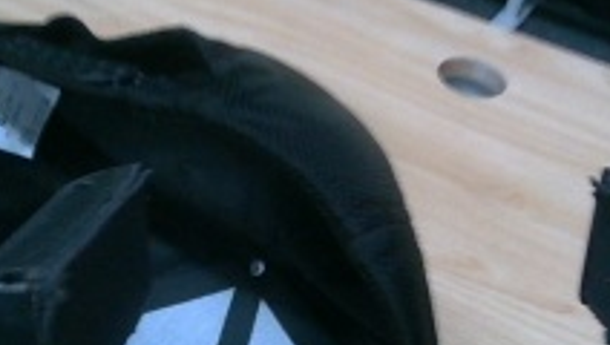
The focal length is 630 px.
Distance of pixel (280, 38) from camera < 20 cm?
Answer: No.
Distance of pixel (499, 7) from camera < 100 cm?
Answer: No.
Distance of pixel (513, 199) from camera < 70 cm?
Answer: Yes.
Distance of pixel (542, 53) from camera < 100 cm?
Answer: Yes.
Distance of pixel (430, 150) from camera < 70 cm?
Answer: Yes.
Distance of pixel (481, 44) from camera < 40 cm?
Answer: No.
